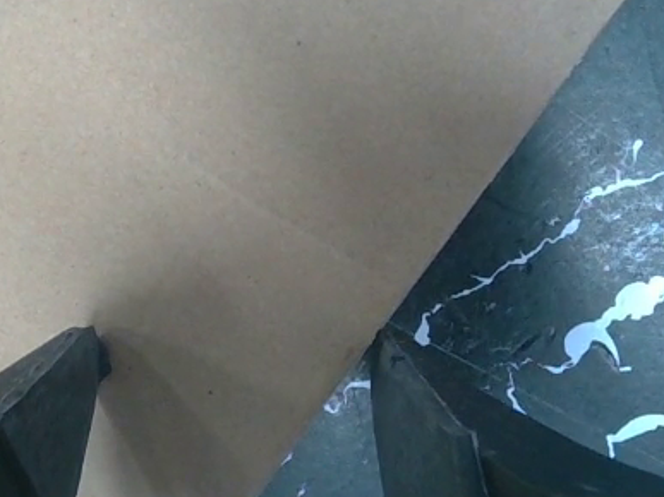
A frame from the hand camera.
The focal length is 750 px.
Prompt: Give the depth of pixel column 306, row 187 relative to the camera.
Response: 0.128 meters.

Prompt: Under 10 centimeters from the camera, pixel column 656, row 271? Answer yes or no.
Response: No.

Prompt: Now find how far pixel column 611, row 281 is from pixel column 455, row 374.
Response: 0.082 meters.

